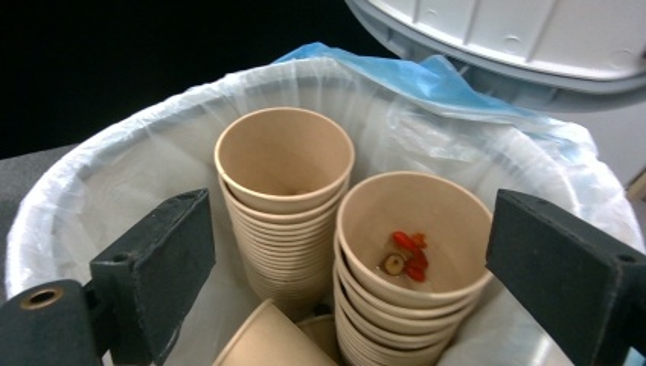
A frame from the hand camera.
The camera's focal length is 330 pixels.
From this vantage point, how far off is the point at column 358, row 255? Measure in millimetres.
195
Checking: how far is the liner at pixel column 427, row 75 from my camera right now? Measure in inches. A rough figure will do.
7
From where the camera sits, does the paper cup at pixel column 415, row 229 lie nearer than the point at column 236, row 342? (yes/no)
no
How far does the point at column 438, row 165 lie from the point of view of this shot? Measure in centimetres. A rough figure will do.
19
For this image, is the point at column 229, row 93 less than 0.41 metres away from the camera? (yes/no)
yes
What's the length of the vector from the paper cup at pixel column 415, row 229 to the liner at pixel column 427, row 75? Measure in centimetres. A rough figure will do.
9
